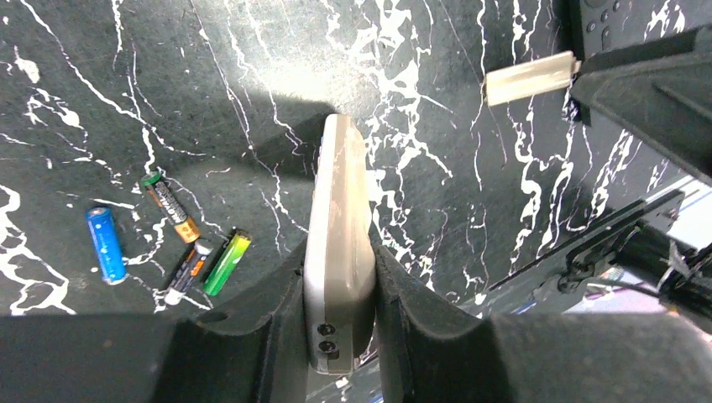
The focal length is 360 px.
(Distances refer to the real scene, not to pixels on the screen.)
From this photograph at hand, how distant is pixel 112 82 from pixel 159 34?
0.097 ft

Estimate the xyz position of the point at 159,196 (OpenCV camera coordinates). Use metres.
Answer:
(-0.095, -0.005, 0.181)

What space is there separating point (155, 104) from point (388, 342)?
153 millimetres

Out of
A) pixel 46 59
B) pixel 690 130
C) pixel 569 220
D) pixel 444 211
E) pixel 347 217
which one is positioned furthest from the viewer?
pixel 569 220

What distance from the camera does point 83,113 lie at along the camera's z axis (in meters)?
0.159

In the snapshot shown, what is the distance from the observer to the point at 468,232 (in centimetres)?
31.7

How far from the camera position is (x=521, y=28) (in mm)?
240

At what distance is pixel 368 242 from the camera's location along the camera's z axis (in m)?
0.124

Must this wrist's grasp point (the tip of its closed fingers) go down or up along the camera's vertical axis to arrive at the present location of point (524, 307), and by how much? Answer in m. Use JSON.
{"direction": "down", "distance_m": 0.105}

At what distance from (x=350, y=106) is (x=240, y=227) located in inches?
3.83

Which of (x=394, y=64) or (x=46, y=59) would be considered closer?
(x=46, y=59)

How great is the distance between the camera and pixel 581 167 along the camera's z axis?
0.347 metres

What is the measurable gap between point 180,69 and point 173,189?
6.2cm

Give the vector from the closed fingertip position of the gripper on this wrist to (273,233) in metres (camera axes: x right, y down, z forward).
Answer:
(-0.046, 0.001, 0.081)

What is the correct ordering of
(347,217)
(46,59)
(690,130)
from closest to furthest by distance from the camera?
(347,217) < (46,59) < (690,130)

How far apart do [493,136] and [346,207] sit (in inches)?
7.72

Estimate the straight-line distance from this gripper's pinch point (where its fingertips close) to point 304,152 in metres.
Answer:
0.084

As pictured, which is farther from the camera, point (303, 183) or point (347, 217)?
point (303, 183)

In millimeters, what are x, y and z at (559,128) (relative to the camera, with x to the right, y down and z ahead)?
(178, -65, 305)

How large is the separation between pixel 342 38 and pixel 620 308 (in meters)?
0.640

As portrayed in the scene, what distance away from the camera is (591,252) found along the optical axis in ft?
1.406

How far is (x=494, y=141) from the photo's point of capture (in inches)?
10.96

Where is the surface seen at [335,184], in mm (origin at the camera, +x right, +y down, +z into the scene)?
(-5, -8, 135)

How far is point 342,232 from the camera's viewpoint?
11.3 centimetres

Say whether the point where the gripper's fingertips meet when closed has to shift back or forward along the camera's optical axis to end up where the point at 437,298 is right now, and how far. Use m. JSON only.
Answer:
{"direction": "back", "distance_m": 0.061}

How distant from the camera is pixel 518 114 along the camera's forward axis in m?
0.276

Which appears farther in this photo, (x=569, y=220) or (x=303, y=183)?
(x=569, y=220)
